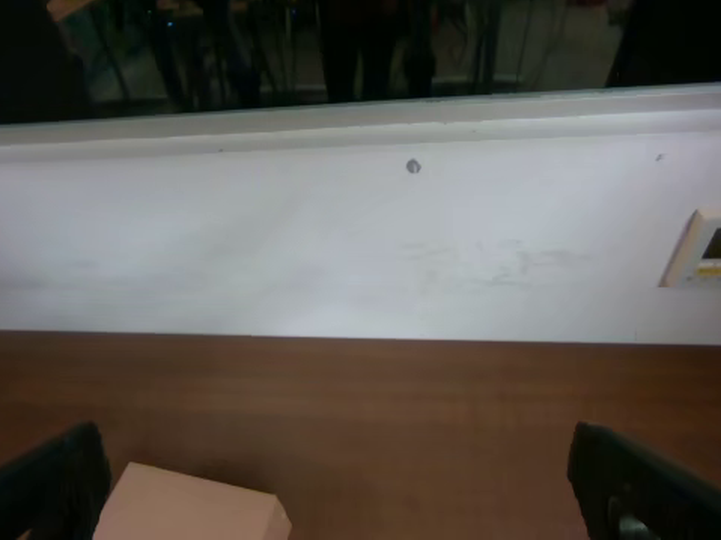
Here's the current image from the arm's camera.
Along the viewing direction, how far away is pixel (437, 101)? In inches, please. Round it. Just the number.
23
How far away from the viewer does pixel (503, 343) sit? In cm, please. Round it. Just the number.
81
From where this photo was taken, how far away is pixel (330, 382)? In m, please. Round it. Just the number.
0.78
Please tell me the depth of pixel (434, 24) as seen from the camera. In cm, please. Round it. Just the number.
57
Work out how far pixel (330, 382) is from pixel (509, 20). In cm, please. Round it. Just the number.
56
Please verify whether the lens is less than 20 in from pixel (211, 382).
no
